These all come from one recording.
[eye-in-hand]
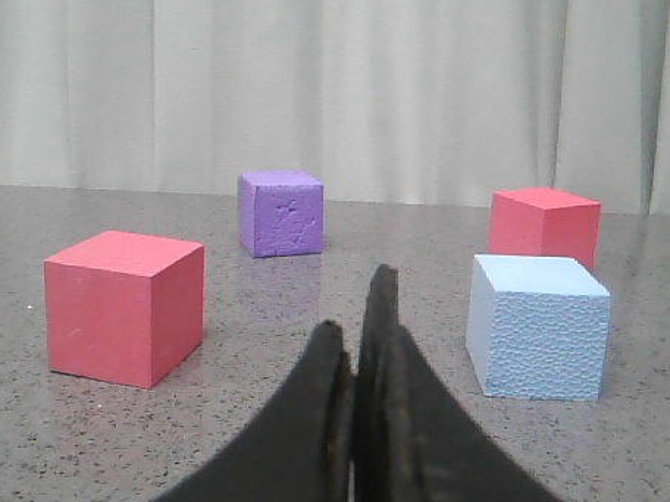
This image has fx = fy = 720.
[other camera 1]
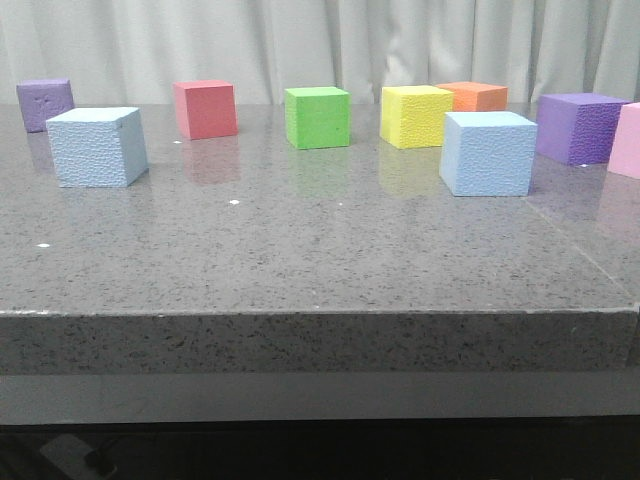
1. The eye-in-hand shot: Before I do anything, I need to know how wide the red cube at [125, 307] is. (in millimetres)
82
